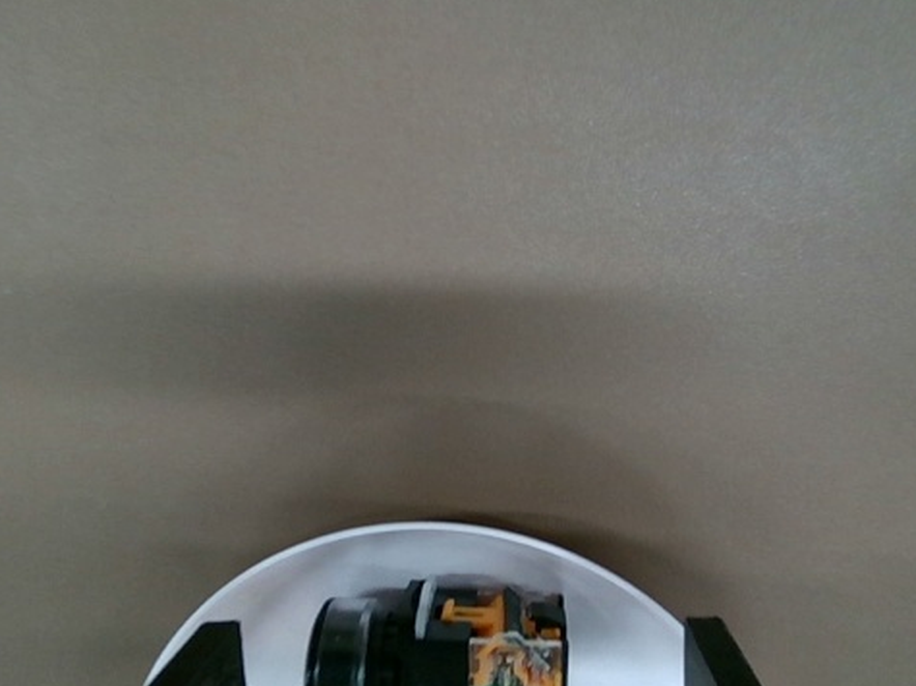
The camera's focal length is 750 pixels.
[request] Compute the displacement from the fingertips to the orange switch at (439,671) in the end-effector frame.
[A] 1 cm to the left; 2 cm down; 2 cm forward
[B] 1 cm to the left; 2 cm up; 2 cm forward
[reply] [A] 1 cm to the left; 2 cm down; 2 cm forward
